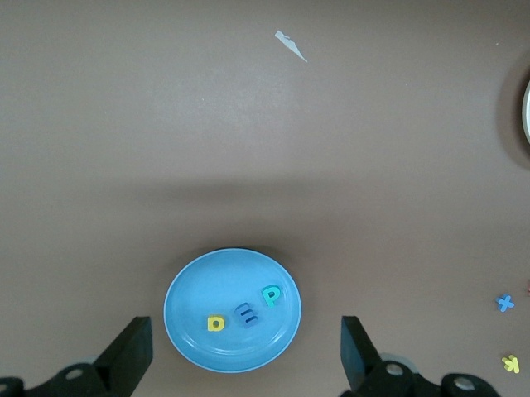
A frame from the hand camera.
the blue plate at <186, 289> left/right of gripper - left
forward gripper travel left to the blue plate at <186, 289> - 0.296 m
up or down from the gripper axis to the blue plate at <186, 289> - down
